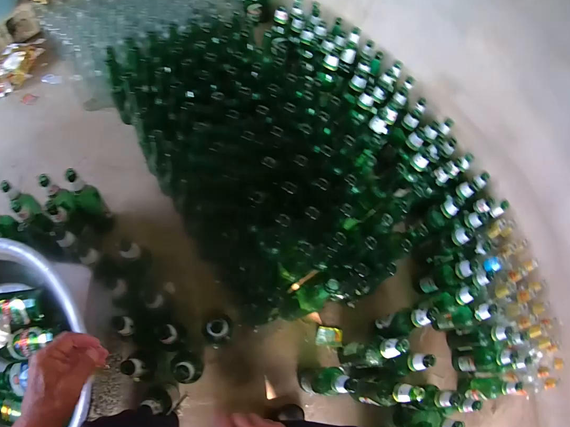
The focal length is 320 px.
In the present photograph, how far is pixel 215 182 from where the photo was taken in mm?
746

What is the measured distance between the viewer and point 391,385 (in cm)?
62.4

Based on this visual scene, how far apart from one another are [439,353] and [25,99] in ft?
5.675

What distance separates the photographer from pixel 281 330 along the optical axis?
0.777 meters

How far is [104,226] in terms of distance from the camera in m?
0.738

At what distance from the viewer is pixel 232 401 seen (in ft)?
2.246

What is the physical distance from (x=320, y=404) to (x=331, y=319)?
23.2 cm

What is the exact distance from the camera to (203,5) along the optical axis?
99.5 cm

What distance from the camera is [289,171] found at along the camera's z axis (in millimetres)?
768

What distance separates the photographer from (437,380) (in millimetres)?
819

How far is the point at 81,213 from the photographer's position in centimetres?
66.0

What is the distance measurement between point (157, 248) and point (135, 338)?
255 millimetres

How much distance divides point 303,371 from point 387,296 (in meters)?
0.348

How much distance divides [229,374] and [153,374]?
0.628ft

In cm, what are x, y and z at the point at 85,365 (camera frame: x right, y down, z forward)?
(-21.5, 16.7, 27.7)

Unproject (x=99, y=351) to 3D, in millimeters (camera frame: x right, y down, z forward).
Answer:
(-215, 163, 312)

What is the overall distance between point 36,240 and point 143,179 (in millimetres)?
408

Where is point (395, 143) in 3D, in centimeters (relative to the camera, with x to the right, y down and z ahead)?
(33.8, -21.3, 91.9)
